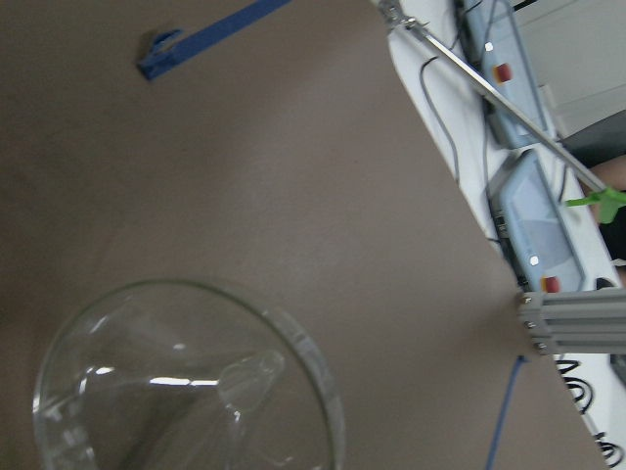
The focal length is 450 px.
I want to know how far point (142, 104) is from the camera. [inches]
About 8.5 inches from the camera.
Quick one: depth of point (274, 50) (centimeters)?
27.6 centimeters from the camera.
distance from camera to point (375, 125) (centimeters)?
I'd estimate 32.4 centimeters.
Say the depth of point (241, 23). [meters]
Looks like 0.264 meters.
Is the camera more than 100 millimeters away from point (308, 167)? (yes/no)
Yes.
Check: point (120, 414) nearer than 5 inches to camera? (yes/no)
No.
